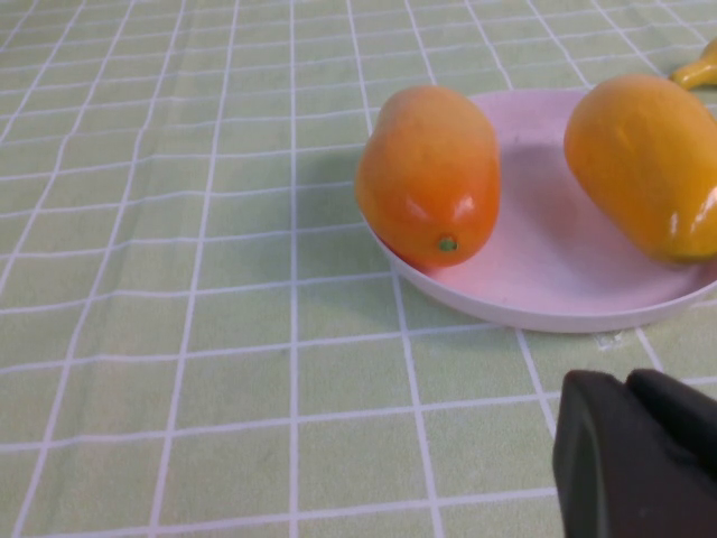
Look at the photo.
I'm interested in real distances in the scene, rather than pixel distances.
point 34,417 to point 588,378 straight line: 23.9 cm
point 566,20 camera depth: 52.0 cm
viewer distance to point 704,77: 41.3 cm
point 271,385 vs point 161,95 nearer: point 271,385
